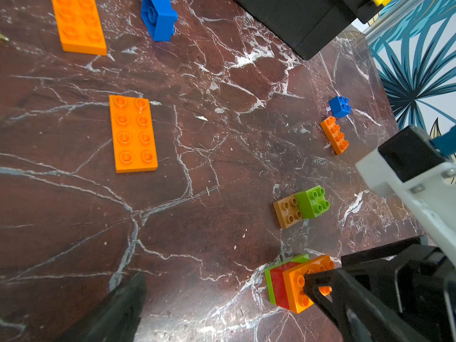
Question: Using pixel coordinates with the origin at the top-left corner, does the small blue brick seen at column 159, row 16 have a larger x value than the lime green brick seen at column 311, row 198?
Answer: No

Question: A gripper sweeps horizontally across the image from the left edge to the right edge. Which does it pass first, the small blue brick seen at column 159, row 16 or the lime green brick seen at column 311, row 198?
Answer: The small blue brick

